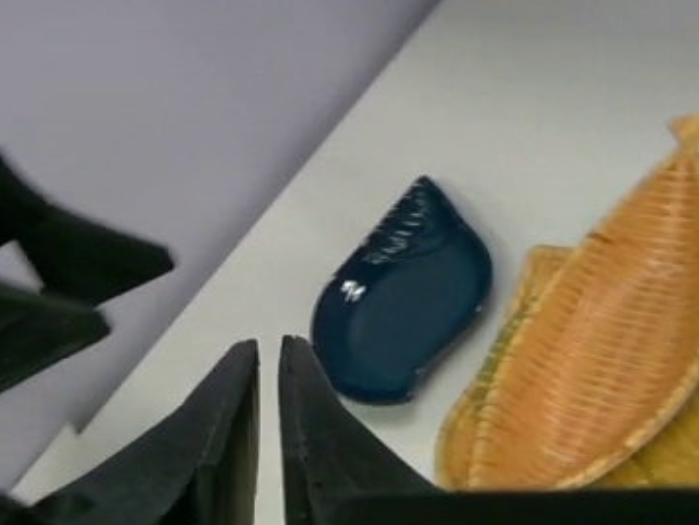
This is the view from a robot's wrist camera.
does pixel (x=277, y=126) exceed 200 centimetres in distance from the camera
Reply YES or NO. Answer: NO.
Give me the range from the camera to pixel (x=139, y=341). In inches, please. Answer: Approximately 33.6 inches.
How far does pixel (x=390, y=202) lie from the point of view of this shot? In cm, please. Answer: It's 72.2 centimetres away.
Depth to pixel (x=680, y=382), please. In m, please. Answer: Depth: 0.382 metres.
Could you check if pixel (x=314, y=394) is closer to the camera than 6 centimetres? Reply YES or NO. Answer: NO.
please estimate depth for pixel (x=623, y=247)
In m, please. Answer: Roughly 0.464 metres from the viewpoint.
